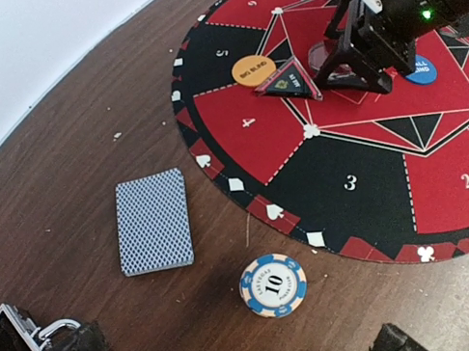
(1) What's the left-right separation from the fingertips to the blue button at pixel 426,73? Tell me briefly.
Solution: Should be 21.1 cm to the right.
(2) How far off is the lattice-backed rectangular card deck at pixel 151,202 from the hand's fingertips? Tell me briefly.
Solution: Close to 20.0 cm.
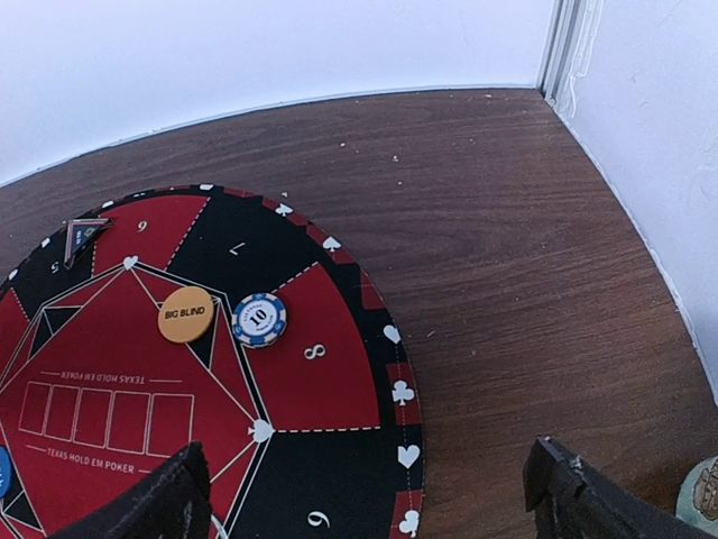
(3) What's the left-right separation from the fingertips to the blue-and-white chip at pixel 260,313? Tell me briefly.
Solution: Should be 7.5 cm to the left.
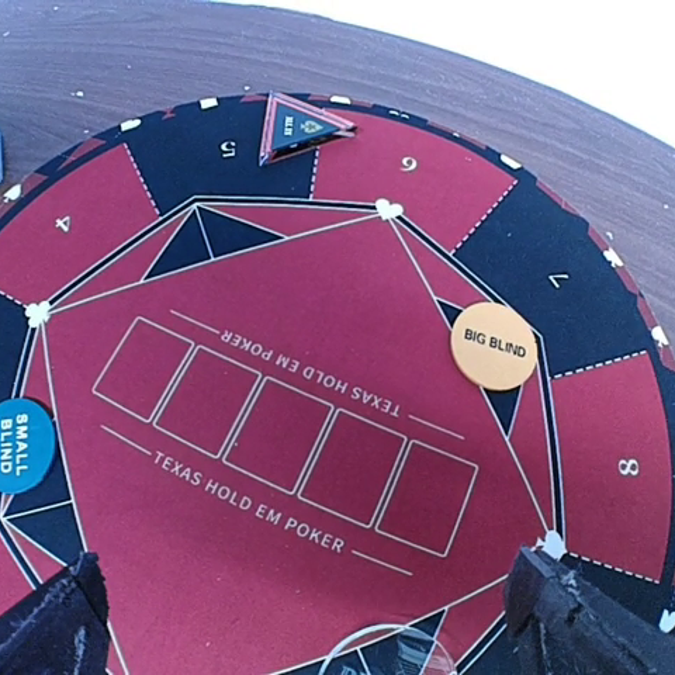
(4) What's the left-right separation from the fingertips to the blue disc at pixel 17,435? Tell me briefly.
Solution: Should be 14.4 cm to the left.
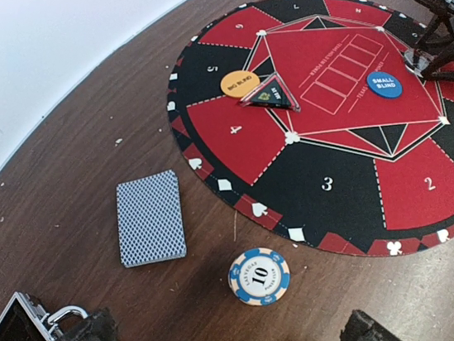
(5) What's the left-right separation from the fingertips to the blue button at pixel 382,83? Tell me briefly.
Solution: Should be 19.8 cm to the right.
